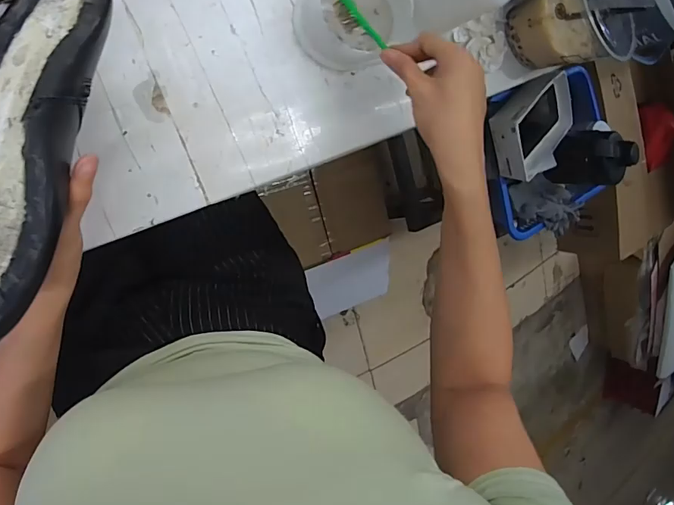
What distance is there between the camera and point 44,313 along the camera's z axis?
0.902 ft

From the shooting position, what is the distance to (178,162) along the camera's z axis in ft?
1.278

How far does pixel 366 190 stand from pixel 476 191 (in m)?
0.692

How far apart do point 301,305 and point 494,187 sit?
0.381 meters

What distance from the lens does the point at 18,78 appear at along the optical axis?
0.639 ft

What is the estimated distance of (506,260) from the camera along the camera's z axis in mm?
1600

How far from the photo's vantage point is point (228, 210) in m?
0.538

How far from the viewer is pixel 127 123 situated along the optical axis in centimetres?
36.6

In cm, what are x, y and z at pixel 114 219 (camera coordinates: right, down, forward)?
(-19.2, -2.6, 37.3)

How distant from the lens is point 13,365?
10.90 inches

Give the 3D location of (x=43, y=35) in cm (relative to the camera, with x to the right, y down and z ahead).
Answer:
(-16.3, -12.5, 20.7)

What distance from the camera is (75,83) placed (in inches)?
8.97

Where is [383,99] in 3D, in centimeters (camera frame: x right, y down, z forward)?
(5.3, -15.2, 46.1)

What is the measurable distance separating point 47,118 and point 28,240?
70 mm

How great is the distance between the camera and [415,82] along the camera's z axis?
352 millimetres

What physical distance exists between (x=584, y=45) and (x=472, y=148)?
0.297 meters
